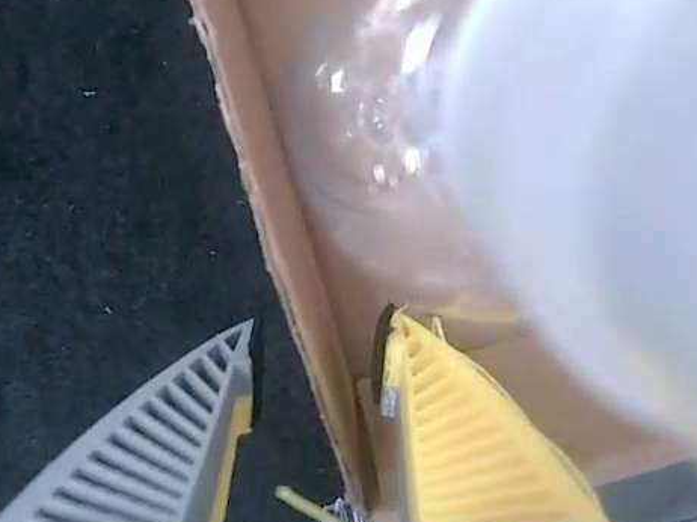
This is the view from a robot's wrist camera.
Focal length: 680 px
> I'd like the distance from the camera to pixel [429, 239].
155 mm.
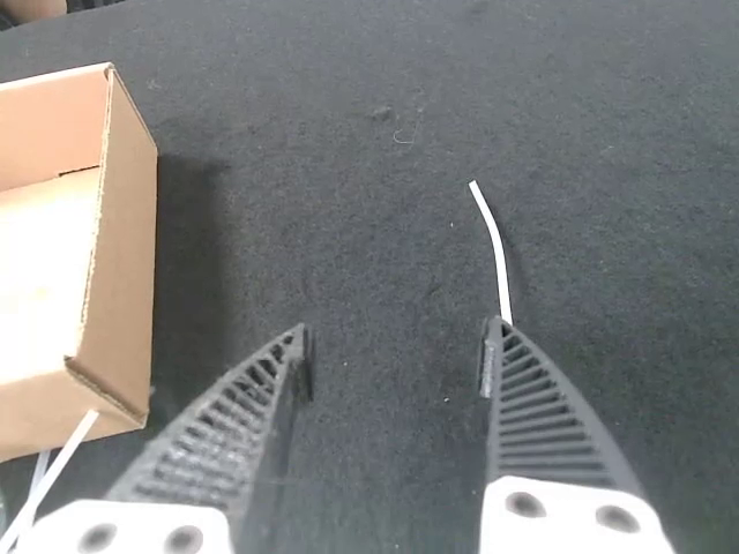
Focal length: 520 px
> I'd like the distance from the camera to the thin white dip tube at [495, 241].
224 mm.
